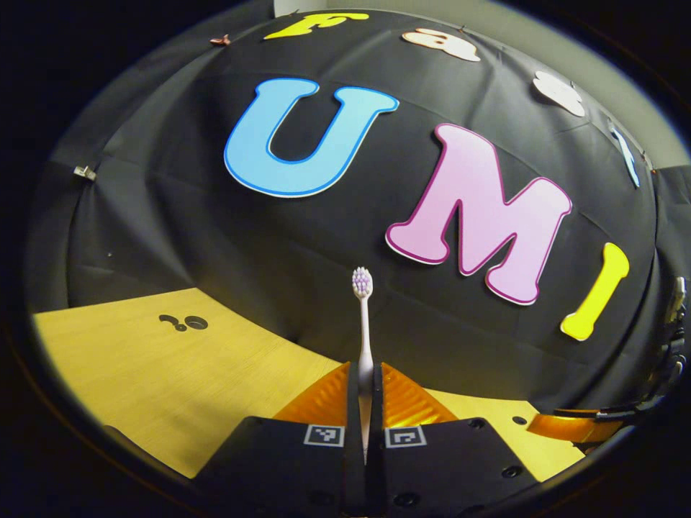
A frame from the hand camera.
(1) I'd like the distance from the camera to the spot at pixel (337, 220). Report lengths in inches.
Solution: Maybe 16.1in.
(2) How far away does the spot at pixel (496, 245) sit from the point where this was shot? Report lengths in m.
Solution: About 0.363m from the camera.
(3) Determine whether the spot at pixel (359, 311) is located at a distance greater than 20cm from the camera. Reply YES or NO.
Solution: YES
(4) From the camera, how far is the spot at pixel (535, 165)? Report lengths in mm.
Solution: The camera is 323mm from the spot at pixel (535, 165).
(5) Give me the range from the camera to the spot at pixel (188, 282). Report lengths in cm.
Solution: Depth: 53.5cm.
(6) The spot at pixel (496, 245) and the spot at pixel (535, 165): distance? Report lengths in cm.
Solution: Best guess: 23.4cm.
